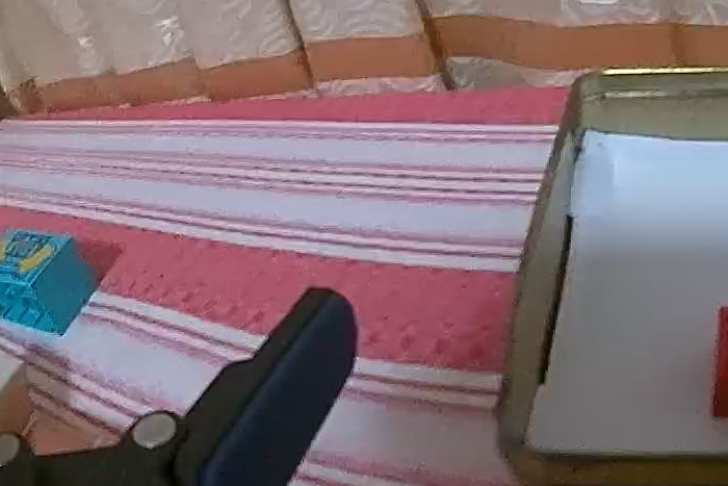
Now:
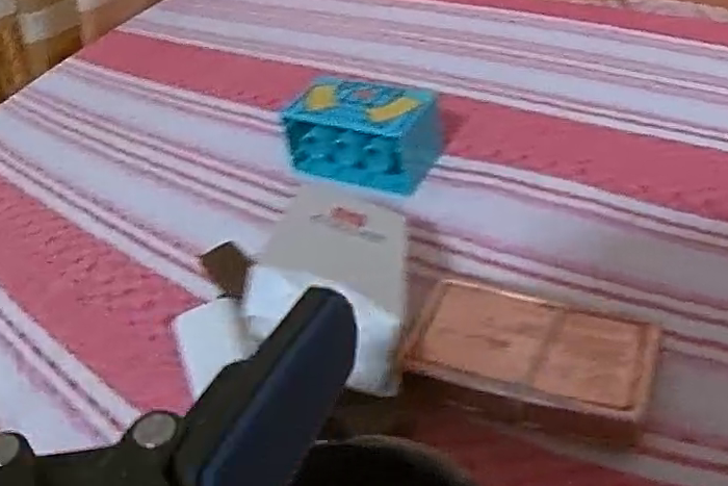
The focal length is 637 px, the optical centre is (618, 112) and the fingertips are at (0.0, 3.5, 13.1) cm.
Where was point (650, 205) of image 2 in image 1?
[231, 330]
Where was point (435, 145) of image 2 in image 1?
[85, 283]
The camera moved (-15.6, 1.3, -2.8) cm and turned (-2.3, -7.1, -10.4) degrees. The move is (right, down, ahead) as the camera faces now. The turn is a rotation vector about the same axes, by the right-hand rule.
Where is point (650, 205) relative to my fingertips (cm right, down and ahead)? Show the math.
Match in image 1: (231, 330)
Lens distortion: too large to triangulate
Depth by eye ≈ 26.4 cm
Right of the camera = (x − centre x) × depth / focal length = (650 − 618) × 26.4 / 637 = 1.3 cm
Down from the camera = (y − centre y) × depth / focal length = (205 − 112) × 26.4 / 637 = 3.9 cm
From the fingertips = (right, down, depth) − fingertips = (1.3, 3.9, 26.4) − (0.0, 3.5, 13.1) = (1.3, 0.4, 13.3) cm
If I closed now, would that point be between the fingertips? no
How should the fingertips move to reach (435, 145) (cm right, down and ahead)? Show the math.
Match in image 1: (85, 283)
Lens distortion: too large to triangulate
Depth by eye ≈ 27.7 cm
Right of the camera ≈ -8.2 cm
Down from the camera ≈ 1.5 cm
From the fingertips = (right, down, depth) − fingertips = (-8.2, 1.5, 27.7) − (0.0, 3.5, 13.1) = (-8.2, -2.0, 14.6) cm
If I closed now, would that point be between the fingertips? no
